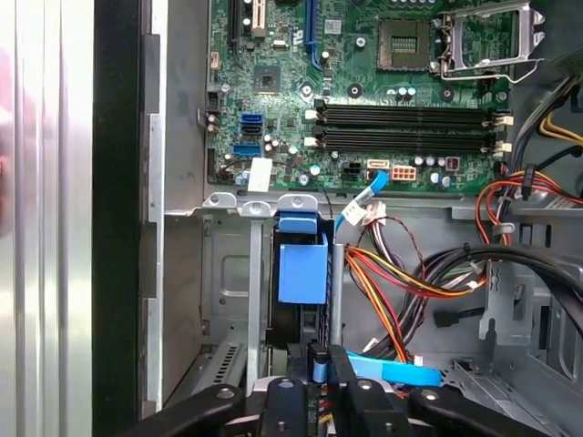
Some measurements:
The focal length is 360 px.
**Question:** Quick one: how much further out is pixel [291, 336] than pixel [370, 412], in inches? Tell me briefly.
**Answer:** About 3.0 inches.

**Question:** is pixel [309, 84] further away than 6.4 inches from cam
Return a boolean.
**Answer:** True

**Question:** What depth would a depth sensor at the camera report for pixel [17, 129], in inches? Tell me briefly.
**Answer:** Maybe 12.6 inches.

